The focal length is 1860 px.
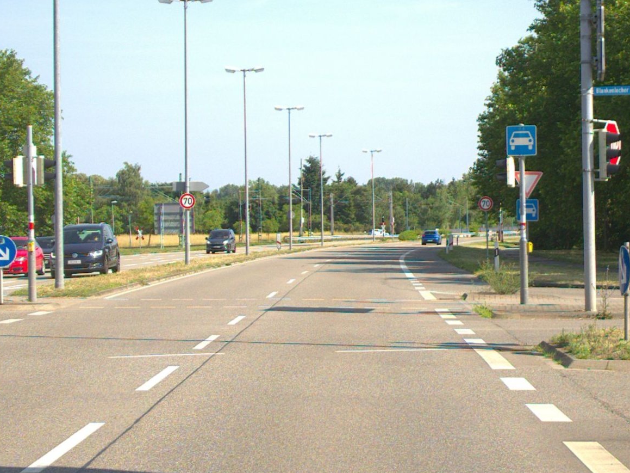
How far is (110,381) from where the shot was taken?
724 inches

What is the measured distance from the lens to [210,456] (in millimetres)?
12446

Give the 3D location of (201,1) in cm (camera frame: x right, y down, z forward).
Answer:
(-431, -887, 7105)

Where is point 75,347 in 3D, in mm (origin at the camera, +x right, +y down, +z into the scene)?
(-3022, 1392, 23547)

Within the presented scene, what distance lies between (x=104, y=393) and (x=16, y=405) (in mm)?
1253

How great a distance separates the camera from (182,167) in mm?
71864

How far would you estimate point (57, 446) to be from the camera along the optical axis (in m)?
13.0

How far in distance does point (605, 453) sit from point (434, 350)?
34.0 ft

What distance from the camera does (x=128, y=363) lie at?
2069 cm

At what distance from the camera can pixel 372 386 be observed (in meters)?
18.2

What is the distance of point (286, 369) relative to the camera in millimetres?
20181

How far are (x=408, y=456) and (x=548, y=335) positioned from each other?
14222mm

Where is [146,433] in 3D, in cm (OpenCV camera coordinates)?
(-124, 145, 1377)

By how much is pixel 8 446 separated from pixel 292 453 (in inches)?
79.6

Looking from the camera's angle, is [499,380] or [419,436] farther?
[499,380]

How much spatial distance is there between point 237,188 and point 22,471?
5988 centimetres

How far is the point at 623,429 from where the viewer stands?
14399 mm

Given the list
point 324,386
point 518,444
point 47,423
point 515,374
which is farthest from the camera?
point 515,374

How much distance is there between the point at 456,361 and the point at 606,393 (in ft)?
12.9

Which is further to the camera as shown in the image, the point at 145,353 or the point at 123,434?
the point at 145,353

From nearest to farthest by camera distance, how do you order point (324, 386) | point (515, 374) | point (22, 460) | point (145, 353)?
point (22, 460), point (324, 386), point (515, 374), point (145, 353)

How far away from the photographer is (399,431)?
559 inches
